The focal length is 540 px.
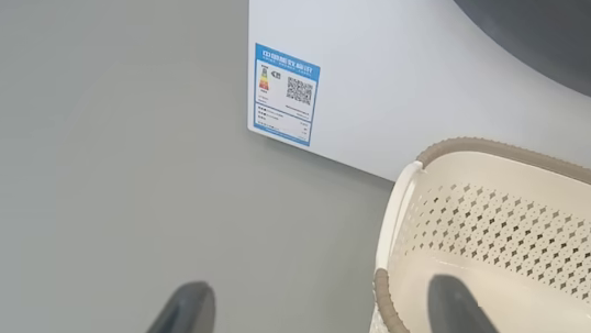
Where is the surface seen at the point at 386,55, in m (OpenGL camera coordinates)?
(0.073, 0.088, -0.432)

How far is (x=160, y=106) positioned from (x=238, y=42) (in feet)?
0.45

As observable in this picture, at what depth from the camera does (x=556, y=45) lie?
33.1 centimetres

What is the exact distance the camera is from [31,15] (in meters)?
0.66

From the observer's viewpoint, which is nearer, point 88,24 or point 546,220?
point 546,220

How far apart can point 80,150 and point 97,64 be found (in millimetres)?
126

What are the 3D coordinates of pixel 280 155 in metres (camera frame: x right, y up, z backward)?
(-0.014, 0.011, -0.564)

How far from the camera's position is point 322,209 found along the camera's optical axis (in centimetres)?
52.6

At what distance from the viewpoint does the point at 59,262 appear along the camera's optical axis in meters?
0.46

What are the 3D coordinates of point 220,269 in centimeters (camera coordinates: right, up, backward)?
(-6.4, -9.0, -47.2)

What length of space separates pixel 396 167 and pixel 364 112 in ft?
0.23

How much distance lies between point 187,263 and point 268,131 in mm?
156

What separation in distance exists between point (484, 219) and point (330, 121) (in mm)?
166

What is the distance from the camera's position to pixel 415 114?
462 mm

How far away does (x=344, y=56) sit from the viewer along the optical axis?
44.9cm

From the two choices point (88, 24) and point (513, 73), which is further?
point (88, 24)

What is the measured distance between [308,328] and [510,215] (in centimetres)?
19.9

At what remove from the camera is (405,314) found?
453 millimetres

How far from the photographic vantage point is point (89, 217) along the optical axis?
0.49 meters

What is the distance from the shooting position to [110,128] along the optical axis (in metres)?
0.56
